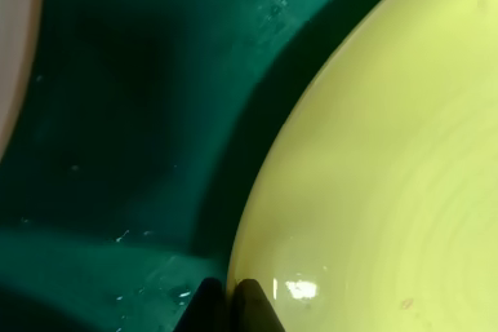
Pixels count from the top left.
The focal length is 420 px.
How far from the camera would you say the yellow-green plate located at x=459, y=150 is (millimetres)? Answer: 103 mm
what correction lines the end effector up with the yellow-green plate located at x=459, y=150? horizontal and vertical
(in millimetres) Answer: 58 mm to the right; 27 mm up
